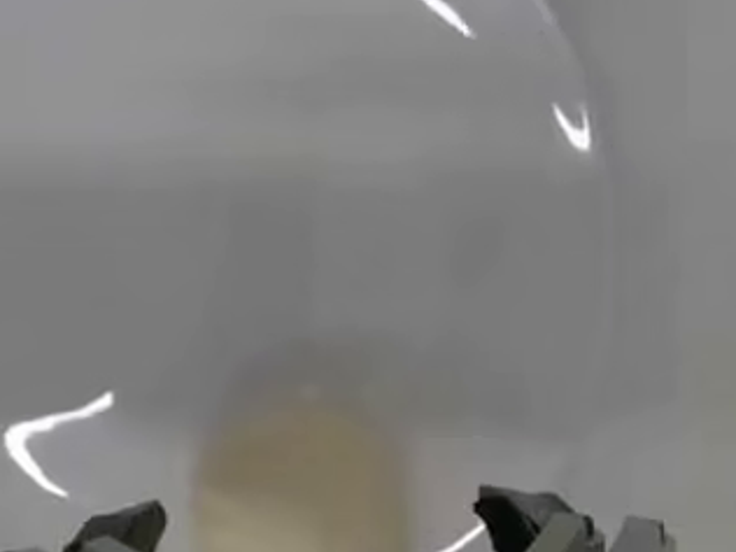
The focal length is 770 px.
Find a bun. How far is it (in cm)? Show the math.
Position in the image: (301, 473)
Edge pixels: (191, 491), (403, 480)
Size in the image = √((403 - 191)² + (491 - 480)²) = 212 px
True size ≈ 7.9 cm
Distance from the camera = focal length · true size / size in the image = 770 · 7.9 / 212 = 28.7 cm
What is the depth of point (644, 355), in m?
0.308
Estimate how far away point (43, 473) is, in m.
0.272
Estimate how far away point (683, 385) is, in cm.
31.3
